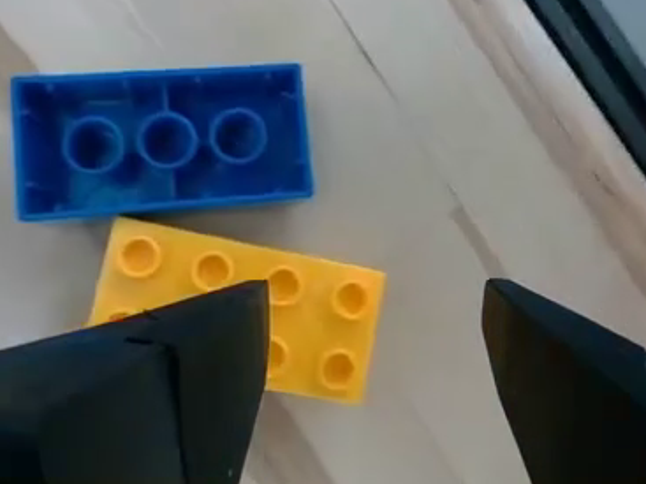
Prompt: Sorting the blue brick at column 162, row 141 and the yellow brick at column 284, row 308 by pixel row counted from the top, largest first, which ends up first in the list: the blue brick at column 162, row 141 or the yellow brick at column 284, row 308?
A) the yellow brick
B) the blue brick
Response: A

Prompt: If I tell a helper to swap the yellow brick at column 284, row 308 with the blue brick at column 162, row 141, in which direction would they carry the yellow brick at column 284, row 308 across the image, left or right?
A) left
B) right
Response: A

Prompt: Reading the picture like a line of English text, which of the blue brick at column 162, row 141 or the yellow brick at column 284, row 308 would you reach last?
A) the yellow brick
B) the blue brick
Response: A

